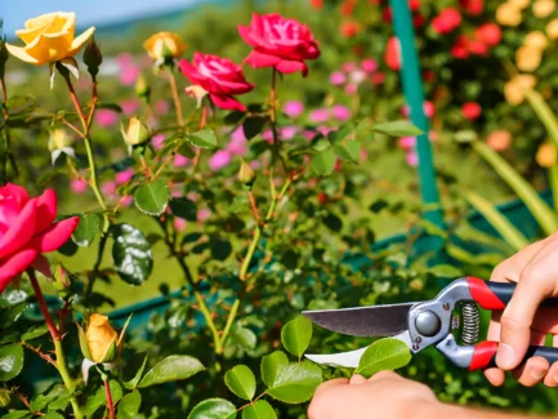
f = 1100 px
<question>Before I go further, how long is the curved steel blade @ (364,320)?
A. 0.03 metres
B. 0.06 metres</question>
<answer>B</answer>
<question>Could a parallel gripper set to 0.04 metres close around the curved steel blade @ (364,320)?
A. No
B. Yes</question>
<answer>B</answer>
